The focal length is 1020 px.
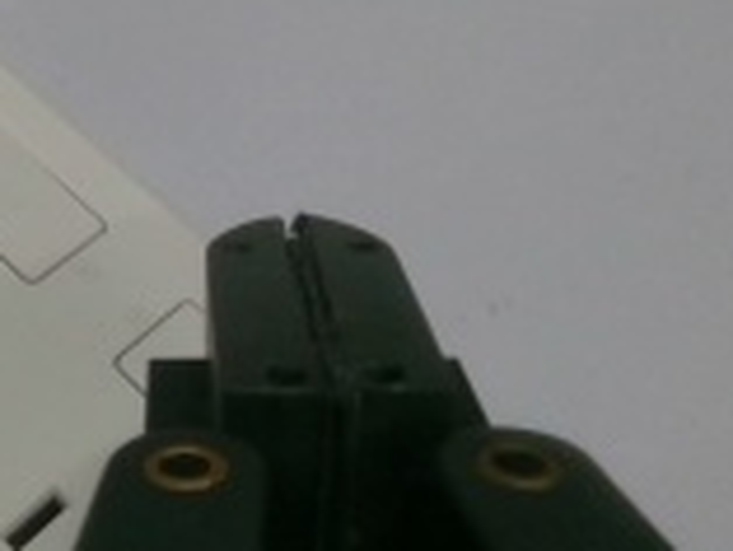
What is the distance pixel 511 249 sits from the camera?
182 millimetres

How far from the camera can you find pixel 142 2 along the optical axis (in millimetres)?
190

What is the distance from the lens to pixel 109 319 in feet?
0.406

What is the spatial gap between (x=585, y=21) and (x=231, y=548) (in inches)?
7.18

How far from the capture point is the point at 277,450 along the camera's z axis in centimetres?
7.9

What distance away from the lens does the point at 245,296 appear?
91mm

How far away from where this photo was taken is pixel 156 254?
0.131 metres

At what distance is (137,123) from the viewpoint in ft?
0.568

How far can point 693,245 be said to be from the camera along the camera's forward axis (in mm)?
195

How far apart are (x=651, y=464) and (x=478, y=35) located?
92 millimetres

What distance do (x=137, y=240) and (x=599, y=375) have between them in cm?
8.2

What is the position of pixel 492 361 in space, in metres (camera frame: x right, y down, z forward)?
(0.019, 0.014, 0.169)

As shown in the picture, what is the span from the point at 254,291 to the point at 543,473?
0.101 ft

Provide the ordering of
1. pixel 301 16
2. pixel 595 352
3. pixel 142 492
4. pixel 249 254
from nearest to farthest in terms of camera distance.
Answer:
pixel 142 492 → pixel 249 254 → pixel 595 352 → pixel 301 16

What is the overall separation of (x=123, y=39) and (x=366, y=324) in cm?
11.5

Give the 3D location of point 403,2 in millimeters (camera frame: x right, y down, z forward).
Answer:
(7, -56, 210)

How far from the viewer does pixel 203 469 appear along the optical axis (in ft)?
0.236

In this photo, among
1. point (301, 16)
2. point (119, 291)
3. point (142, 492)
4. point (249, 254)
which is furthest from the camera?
point (301, 16)

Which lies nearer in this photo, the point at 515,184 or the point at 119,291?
the point at 119,291

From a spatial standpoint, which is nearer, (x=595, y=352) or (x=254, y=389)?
(x=254, y=389)

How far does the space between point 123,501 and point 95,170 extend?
79mm

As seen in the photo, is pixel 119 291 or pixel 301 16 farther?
pixel 301 16

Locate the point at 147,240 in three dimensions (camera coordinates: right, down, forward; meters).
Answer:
(-0.029, -0.005, 0.132)
